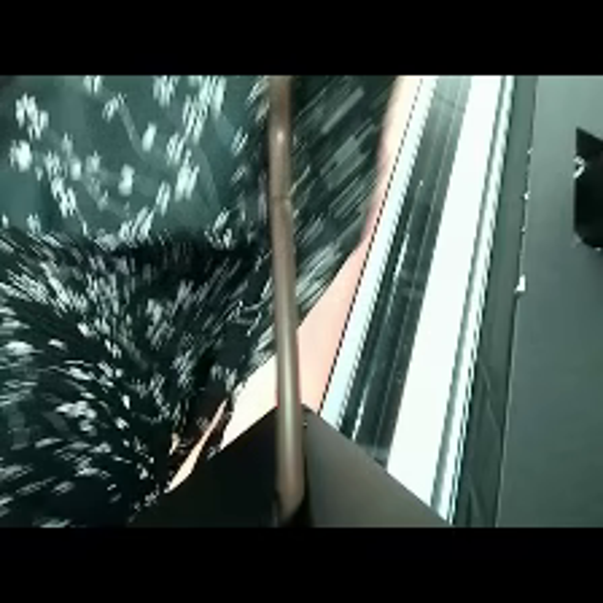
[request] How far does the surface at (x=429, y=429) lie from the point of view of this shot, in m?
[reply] That's 0.342 m.
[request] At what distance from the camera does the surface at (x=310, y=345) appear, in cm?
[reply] Estimated at 34.6 cm.
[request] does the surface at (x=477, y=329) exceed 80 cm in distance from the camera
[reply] nope
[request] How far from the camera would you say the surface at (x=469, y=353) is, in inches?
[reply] Depth: 15.0 in.
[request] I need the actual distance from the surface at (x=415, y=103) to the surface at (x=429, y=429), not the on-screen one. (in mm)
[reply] Looks like 271 mm.
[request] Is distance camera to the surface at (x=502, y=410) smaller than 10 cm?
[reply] nope
